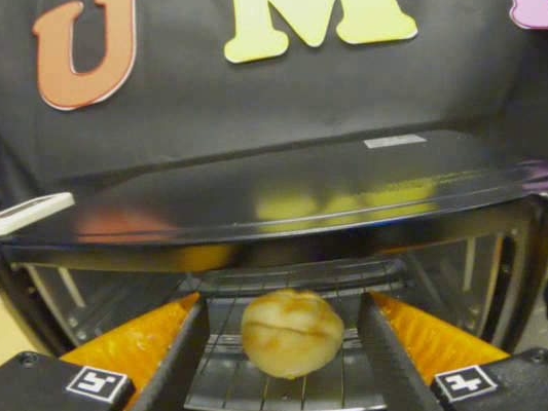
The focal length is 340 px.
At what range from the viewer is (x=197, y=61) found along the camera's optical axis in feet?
1.678

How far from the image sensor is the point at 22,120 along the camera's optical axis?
1.889 feet

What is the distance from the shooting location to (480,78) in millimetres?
462

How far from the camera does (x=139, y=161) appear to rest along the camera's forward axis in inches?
21.88

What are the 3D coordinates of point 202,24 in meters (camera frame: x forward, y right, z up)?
(0.497, -0.132, 0.365)

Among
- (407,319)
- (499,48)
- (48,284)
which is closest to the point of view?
(407,319)

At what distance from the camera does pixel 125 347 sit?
10.4 cm

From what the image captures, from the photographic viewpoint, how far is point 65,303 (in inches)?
6.75

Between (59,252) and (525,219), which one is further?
(59,252)

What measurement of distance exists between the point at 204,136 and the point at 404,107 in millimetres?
343

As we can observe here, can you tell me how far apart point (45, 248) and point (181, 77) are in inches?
18.58

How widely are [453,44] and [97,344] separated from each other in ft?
2.125

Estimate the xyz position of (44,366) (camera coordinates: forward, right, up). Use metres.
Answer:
(0.072, -0.071, -0.060)

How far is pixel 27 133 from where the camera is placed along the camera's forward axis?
58.1 centimetres

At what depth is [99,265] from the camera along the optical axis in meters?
0.141

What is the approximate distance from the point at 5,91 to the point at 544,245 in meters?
0.968

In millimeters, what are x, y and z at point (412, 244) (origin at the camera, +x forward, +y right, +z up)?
(112, 50, -17)

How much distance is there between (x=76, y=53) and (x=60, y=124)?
176 mm

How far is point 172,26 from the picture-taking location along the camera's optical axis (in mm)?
503

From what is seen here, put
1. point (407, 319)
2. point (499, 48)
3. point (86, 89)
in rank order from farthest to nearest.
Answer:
point (86, 89)
point (499, 48)
point (407, 319)

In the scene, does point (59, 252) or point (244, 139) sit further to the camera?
point (244, 139)

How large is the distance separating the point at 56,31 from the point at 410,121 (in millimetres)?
783

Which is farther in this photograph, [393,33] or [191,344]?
[393,33]
